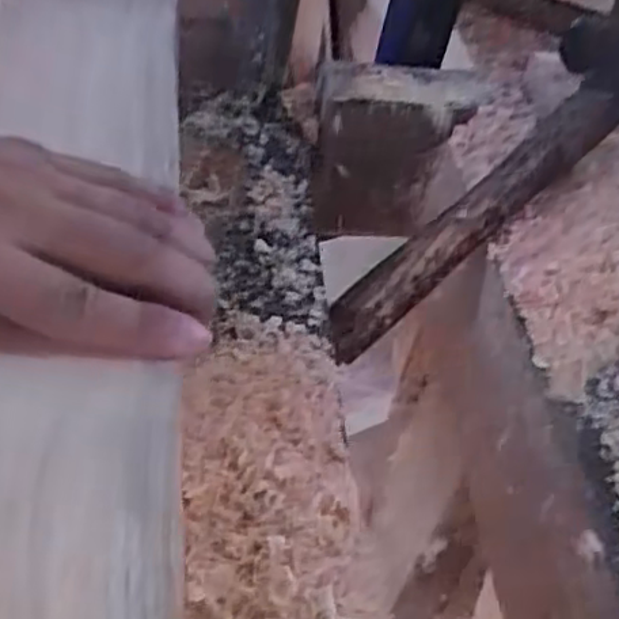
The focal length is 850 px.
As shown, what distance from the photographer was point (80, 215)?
28.7cm

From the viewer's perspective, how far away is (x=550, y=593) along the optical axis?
0.377m

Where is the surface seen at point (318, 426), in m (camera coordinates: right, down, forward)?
(0.004, 0.049, 0.350)

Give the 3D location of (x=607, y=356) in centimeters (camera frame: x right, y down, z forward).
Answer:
(13.8, 2.2, 40.3)

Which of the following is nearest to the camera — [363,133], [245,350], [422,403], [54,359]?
[54,359]

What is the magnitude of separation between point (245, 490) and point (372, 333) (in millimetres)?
145

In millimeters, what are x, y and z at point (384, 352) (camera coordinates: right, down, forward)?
(70, 41, 802)

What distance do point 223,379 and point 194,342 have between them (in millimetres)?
76

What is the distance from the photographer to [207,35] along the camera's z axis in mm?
546

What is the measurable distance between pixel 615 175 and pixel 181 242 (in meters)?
0.248

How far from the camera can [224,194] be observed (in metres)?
0.448

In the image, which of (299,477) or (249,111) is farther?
(249,111)

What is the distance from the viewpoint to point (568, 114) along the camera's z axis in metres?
0.457

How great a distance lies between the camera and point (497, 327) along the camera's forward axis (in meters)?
0.427

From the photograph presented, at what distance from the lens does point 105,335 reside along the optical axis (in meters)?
0.278

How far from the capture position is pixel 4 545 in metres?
0.225

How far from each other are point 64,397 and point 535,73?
346 millimetres

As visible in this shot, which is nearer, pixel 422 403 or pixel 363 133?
pixel 363 133

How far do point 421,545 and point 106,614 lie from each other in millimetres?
485

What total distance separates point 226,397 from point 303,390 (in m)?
0.033

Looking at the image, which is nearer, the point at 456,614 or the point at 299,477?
the point at 299,477

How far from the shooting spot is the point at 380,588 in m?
0.704

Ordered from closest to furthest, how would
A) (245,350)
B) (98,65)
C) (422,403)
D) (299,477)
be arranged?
(299,477)
(245,350)
(98,65)
(422,403)
